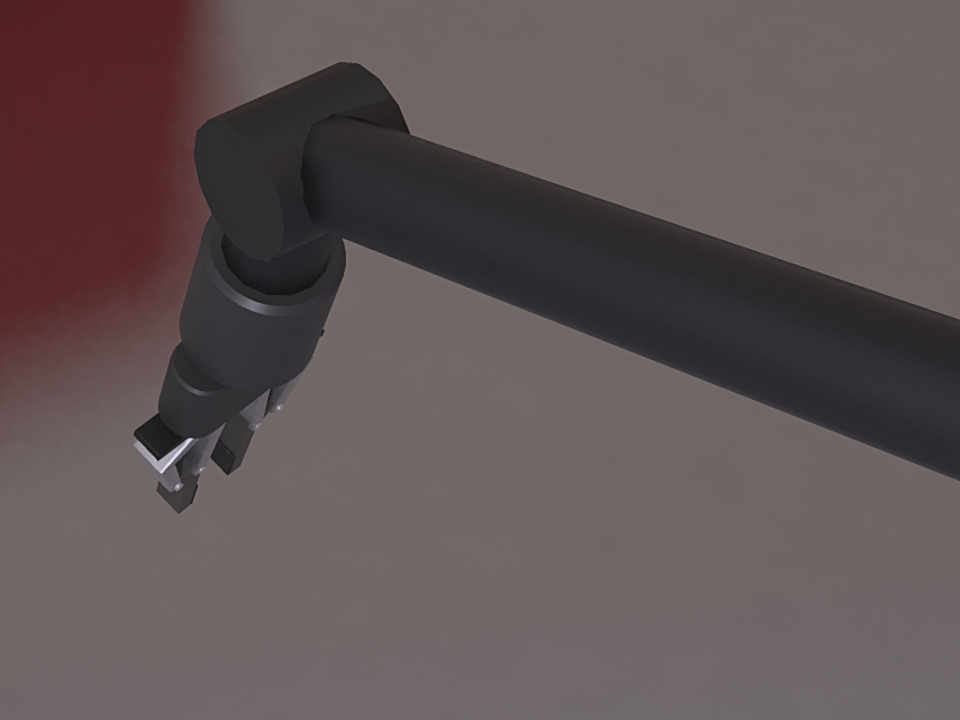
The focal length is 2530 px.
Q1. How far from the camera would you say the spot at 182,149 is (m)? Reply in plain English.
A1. That's 2.82 metres.

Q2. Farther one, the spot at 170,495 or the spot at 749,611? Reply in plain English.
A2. I think the spot at 749,611.

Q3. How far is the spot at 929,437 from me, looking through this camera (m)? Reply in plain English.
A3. About 0.76 metres.

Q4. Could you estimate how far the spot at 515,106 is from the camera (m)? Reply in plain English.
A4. Close to 2.90 metres.

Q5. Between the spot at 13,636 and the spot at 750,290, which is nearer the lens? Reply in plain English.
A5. That's the spot at 750,290.

